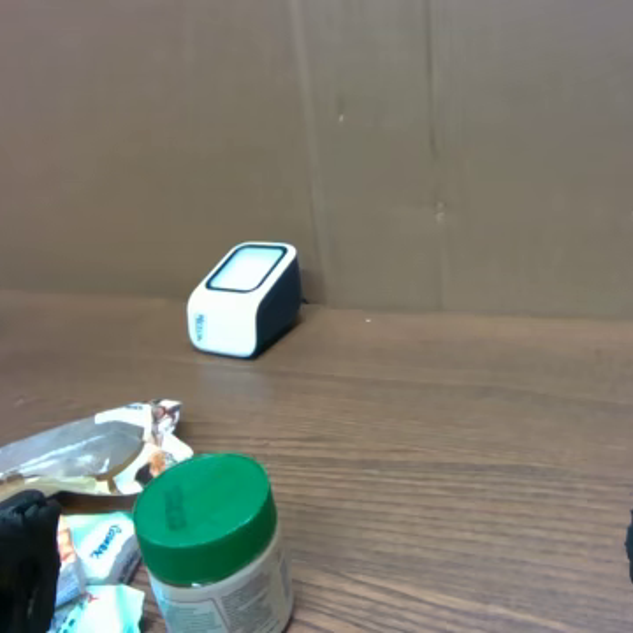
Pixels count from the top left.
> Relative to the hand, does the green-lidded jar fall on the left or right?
left
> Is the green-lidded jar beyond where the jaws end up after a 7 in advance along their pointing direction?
Nope
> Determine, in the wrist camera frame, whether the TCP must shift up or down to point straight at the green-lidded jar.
down
